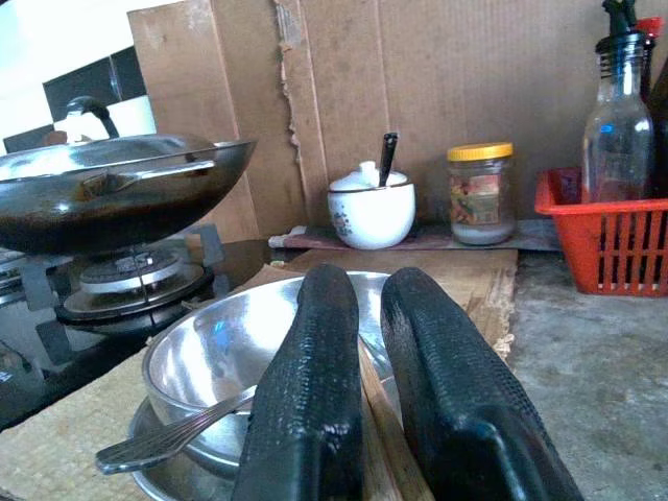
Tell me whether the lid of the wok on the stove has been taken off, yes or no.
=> No, the wok is covered.
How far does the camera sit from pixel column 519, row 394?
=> Looks like 60 mm.
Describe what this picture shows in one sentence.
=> Two black gripper fingers reach over metal bowls holding utensils on a kitchen counter, with a stove and wok to the left.
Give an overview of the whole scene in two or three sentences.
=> The view is of a kitchen counter with stacked metal bowls, a metal utensil and wooden sticks near two black gripper fingers. A covered wok sits on a gas stove at the left, while a white lidded pot and a yellow-lidded jar stand at the back against cardboard. A red plastic basket holding bottles is on the right.
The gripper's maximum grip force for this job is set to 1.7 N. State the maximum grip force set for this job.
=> 1.7 N
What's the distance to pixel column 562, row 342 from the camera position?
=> Depth: 292 mm.
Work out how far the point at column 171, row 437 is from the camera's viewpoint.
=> 130 mm.
